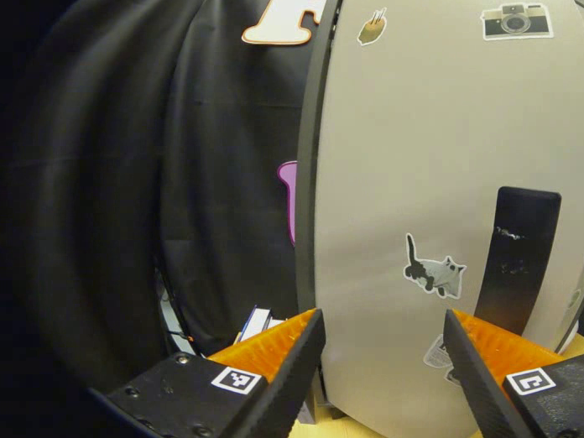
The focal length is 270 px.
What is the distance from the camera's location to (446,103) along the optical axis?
141mm

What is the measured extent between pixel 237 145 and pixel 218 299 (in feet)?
1.594

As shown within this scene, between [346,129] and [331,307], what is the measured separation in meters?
0.220

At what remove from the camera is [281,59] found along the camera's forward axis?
0.575m

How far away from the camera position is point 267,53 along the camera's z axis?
22.53 inches

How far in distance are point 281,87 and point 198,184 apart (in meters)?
0.341

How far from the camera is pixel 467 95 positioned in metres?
0.126

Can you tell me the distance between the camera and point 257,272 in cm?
73.7

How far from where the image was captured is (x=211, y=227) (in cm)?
70.4

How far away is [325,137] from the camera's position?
0.258 meters

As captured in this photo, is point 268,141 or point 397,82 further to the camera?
point 268,141

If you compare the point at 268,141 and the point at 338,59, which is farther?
the point at 268,141

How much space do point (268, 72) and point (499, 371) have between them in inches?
28.59

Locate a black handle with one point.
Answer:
(519, 257)

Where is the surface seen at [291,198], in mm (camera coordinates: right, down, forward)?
(-2, -57, 675)

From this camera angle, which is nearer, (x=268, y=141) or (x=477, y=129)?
(x=477, y=129)

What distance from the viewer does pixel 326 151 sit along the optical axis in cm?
25.9

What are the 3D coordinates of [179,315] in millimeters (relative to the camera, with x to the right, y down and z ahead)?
(-377, 333, 738)
